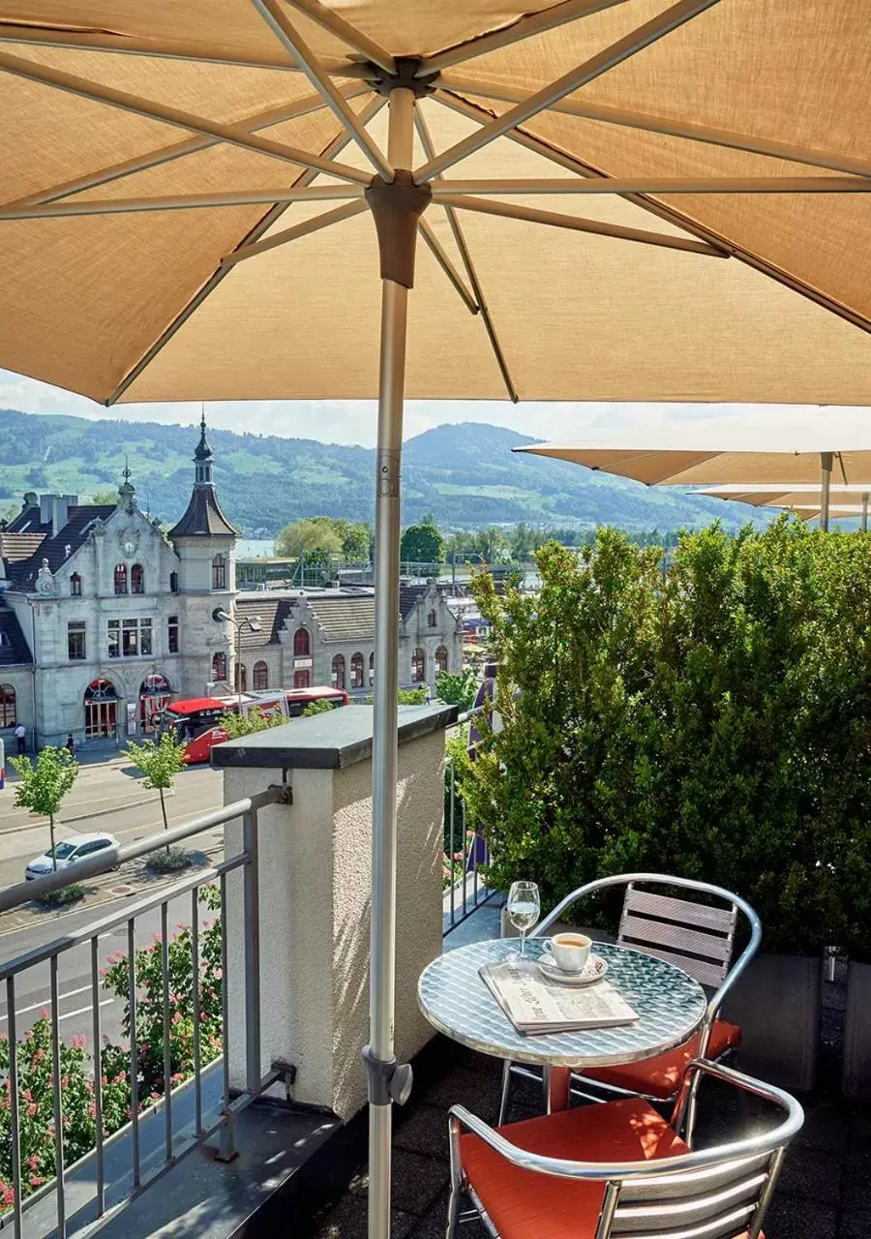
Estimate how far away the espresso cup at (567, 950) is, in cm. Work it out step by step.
Opposite edges: (549, 951), (591, 951)
Actual size ≈ 9.7 cm
Size in pixels = 591 − 549 = 42 px
Focal length ≈ 980 px
Depth = focal length × actual size ÷ size in pixels = 980 × 9.7 ÷ 42 = 226.3 cm
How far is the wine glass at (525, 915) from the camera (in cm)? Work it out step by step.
Opposite edges: (523, 880), (523, 959)
Actual size ≈ 19.4 cm
Size in pixels = 959 − 880 = 79 px
Depth = focal length × actual size ÷ size in pixels = 980 × 19.4 ÷ 79 = 240.7 cm
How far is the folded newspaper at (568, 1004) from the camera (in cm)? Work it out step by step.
Opposite edges: (492, 996), (631, 1008)
Actual size ≈ 30.7 cm
Size in pixels = √((631 − 492)² + (1008 − 996)²) = 140 px
Depth = focal length × actual size ÷ size in pixels = 980 × 30.7 ÷ 140 = 214.9 cm
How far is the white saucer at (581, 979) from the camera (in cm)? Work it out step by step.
Opposite edges: (537, 970), (607, 970)
Actual size ≈ 16.3 cm
Size in pixels = 607 − 537 = 70 px
Depth = focal length × actual size ÷ size in pixels = 980 × 16.3 ÷ 70 = 228.2 cm
